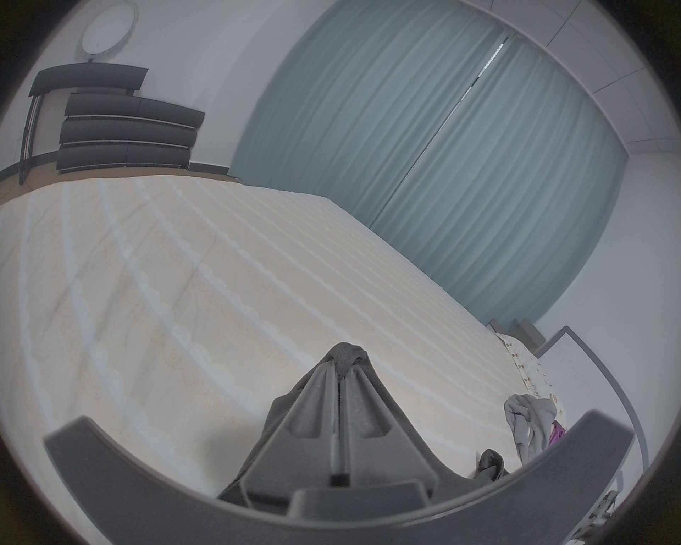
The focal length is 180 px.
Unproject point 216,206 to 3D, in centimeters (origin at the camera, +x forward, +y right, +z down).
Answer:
(33.2, -26.1, -13.9)

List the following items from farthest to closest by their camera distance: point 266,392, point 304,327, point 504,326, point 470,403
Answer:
point 504,326 > point 470,403 > point 304,327 > point 266,392

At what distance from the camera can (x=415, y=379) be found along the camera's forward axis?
26.6cm

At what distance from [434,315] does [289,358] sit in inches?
20.45

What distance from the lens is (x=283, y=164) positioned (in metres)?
1.47

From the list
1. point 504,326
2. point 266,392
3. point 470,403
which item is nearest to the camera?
point 266,392

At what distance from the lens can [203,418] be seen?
9.6 cm

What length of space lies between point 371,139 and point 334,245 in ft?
3.75

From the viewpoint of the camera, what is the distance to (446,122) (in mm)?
953

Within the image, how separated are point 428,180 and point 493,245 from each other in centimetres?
67.3

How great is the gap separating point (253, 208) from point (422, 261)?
1.24 m

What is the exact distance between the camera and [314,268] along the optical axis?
36.4cm

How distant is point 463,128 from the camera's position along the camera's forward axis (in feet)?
3.05

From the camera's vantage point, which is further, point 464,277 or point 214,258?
point 464,277

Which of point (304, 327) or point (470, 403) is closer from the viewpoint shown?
point (304, 327)

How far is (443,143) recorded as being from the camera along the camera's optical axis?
3.329ft

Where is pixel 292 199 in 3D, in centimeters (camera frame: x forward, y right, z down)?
(67.9, -18.6, -28.5)

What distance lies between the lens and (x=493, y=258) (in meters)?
1.13

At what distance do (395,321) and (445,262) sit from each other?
1.13 m

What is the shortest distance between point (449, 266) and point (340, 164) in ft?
3.77

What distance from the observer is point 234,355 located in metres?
0.15

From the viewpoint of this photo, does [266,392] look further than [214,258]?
No

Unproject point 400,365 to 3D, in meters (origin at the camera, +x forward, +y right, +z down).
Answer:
(0.275, 0.100, 0.153)
